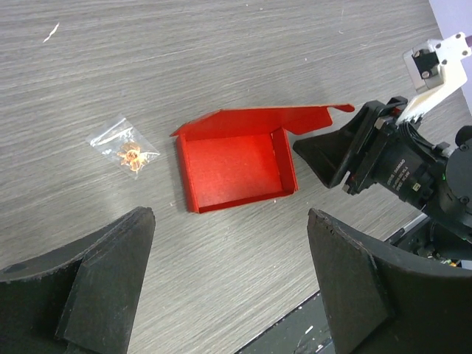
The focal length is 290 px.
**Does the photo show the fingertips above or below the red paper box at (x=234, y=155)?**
Below

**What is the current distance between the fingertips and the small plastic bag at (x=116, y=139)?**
About 18.8 cm

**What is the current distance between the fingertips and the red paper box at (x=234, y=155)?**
About 19.8 cm

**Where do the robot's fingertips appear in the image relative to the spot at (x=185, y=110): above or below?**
Below

